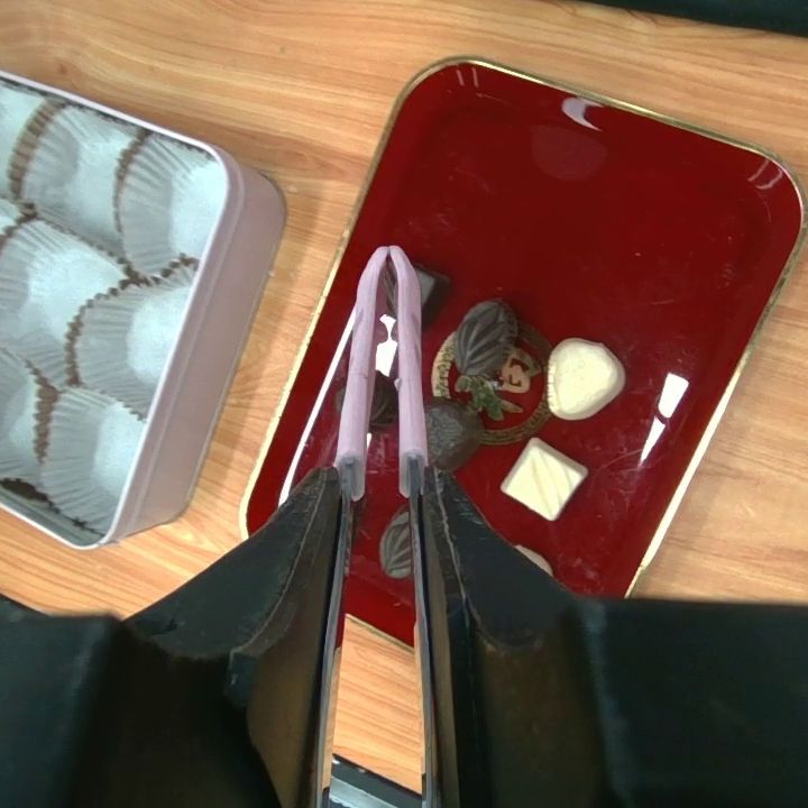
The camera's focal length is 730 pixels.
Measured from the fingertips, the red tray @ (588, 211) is 20 cm away.
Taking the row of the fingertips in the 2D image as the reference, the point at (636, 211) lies above it.
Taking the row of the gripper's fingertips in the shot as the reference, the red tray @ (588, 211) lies above it.
